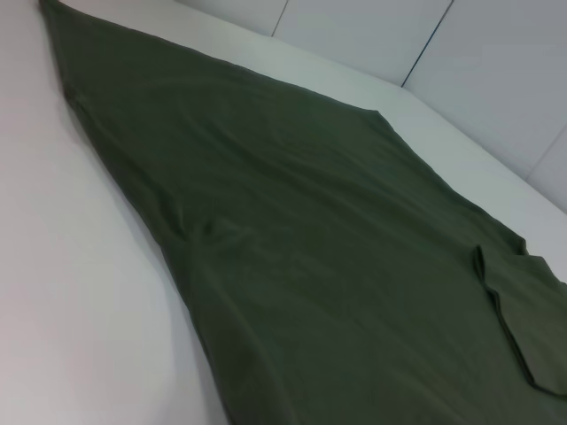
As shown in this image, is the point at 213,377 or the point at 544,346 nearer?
the point at 213,377

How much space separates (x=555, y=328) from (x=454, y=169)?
38.9 cm

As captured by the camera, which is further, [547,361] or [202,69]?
[202,69]

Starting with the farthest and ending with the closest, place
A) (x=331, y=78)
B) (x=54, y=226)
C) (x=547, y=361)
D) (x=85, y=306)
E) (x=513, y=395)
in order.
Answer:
(x=331, y=78)
(x=547, y=361)
(x=513, y=395)
(x=54, y=226)
(x=85, y=306)

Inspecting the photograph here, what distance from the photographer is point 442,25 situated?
1.185 metres

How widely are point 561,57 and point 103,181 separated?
920mm

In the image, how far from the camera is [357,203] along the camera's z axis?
1.740 ft

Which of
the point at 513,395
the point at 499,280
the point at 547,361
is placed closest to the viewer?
the point at 513,395

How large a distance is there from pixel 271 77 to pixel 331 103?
0.331 feet

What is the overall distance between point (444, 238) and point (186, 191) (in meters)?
0.284

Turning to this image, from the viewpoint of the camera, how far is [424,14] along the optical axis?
1.152 m

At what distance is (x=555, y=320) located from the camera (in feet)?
1.626

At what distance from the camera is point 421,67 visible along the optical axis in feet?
4.023

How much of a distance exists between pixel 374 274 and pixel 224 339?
17.5 centimetres

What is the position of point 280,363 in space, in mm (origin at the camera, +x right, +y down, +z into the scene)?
(2, 79, 289)

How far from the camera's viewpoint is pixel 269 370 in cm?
27.6

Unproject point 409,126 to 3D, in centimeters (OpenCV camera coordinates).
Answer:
(22.9, -15.6, 93.8)

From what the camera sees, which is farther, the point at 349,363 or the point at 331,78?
the point at 331,78

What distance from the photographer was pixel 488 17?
3.609 feet

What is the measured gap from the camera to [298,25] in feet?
3.379

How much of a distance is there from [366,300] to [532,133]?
78.5cm

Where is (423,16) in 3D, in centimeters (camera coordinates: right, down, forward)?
(30.8, -42.4, 115.3)

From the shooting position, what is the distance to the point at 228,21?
0.968 meters
